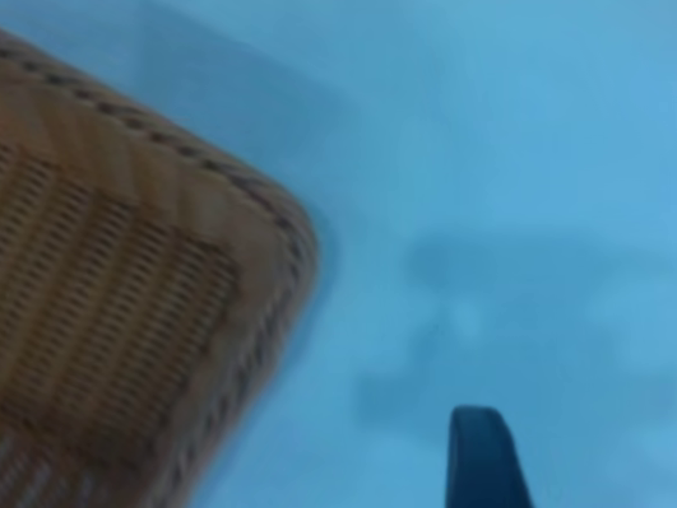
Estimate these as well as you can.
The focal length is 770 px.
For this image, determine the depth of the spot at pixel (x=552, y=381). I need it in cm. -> 37.9 centimeters.
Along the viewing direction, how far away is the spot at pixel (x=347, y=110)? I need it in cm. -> 38.6 centimeters.
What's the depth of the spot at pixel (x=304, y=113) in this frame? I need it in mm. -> It's roughly 388 millimeters from the lens.
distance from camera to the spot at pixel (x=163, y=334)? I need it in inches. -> 14.9 inches, roughly.
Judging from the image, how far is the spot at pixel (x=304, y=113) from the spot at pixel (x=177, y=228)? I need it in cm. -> About 8.5 centimeters, straight-line.
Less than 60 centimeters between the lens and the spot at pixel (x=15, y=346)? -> yep
